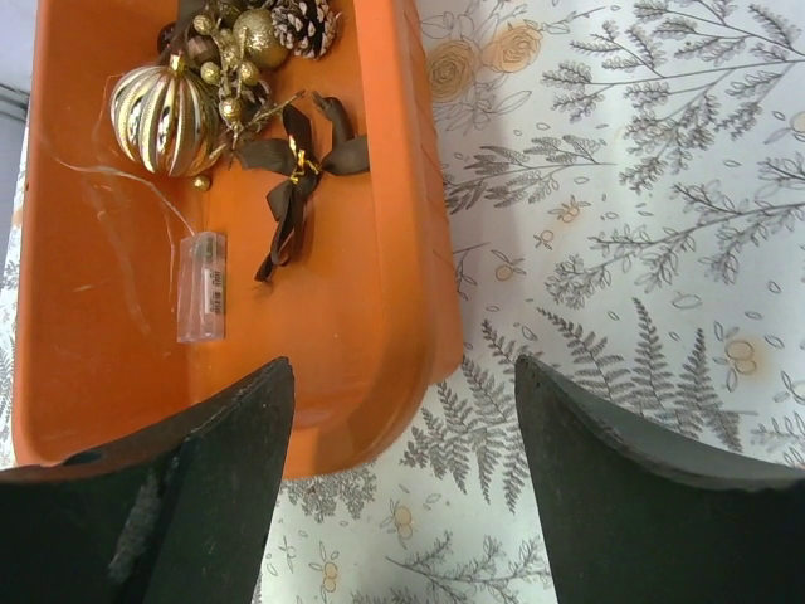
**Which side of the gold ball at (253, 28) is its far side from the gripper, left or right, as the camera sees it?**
left

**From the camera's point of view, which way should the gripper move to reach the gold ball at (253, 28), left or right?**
left

